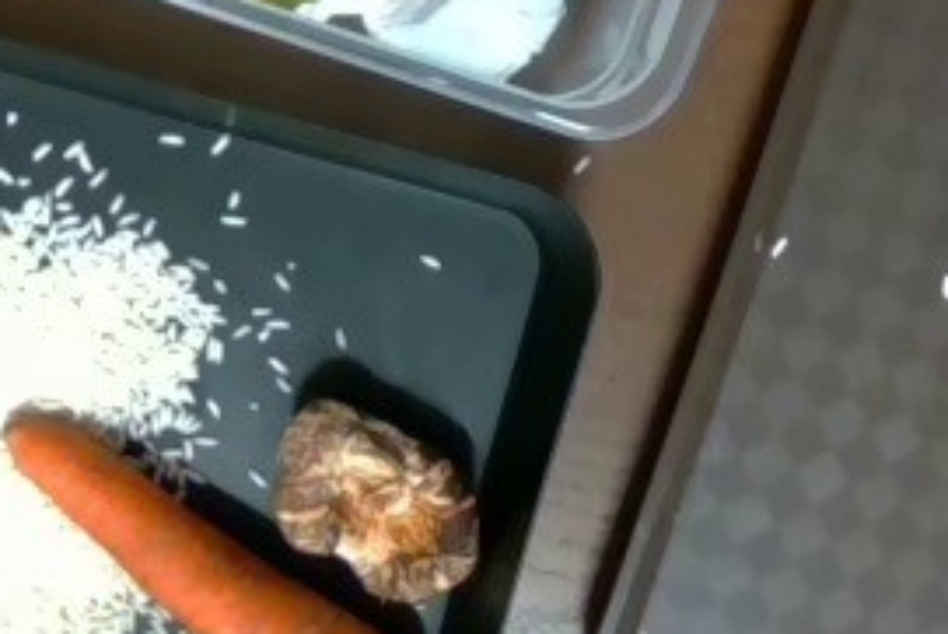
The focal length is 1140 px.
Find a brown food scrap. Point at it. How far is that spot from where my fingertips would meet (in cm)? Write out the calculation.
Where the fingertips would meet: pixel (476, 590), depth ~ 9.5 cm
Brown food scrap: pixel (376, 506), depth ~ 30.4 cm
Forward = object depth - fingertip depth = 30.4 - 9.5 = 20.9 cm
Right of the fingertips ~ -2.9 cm
Down from the fingertips ~ 5.1 cm
Straight-line distance = sqrt(forward**2 + right**2 + down**2) = sqrt(20.9**2 + (-2.9)**2 + 5.1**2) = 21.7 cm
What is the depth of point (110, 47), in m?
0.318
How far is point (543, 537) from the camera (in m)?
0.330
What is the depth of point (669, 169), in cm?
32.7
